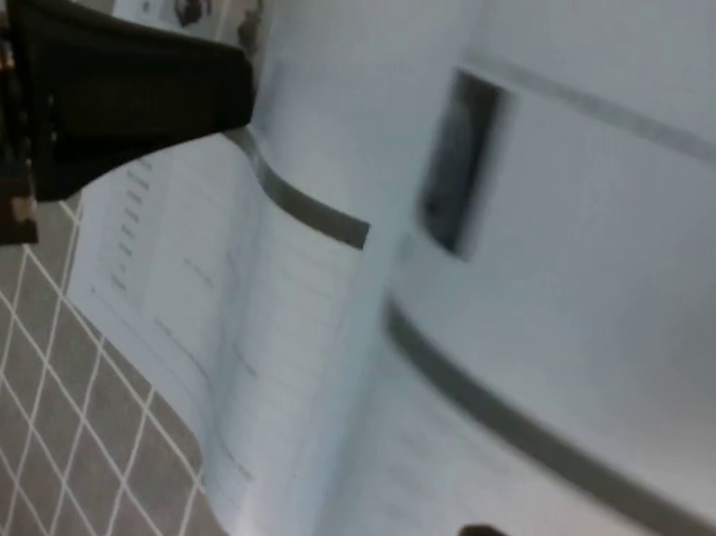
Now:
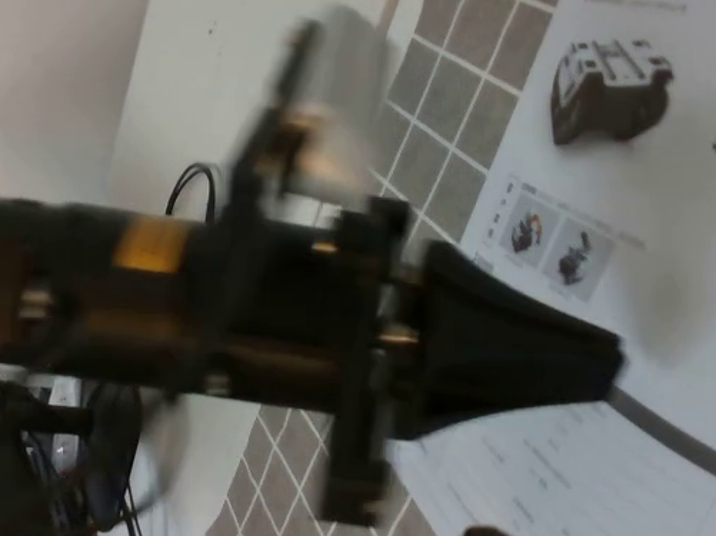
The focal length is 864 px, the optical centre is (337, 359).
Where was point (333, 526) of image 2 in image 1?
[36, 404]
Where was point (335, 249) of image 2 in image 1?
moved
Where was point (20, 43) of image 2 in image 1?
out of view
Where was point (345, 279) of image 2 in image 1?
moved
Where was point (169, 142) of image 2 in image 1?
out of view
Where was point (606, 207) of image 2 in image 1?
out of view
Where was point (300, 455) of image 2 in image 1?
out of view
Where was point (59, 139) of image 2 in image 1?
out of view
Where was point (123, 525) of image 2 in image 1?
out of view
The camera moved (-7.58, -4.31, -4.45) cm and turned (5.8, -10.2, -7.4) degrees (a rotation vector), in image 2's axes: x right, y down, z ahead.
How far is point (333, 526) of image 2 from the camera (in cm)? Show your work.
In image 1: (36, 404)
Lens distortion: small
Without the rotation = (36, 404) rotated by (-5.8, 10.2, 7.4) degrees = (189, 460)
Shift in x = 189 - 333 = -144 px
Pixels from centre = 189 - 337 = -148 px
Depth = (focal length · move right - pixels from centre · move ahead) / shift = (864 · (-7.58) - (-148) · (-4.45)) / (-144) = (-6549.12 - 658.6) / (-144) = -7207.72 / (-144) = 50.1 cm
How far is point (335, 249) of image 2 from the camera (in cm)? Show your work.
In image 1: it moved, so can't triangulate
Estimated depth ≈ 25.2 cm
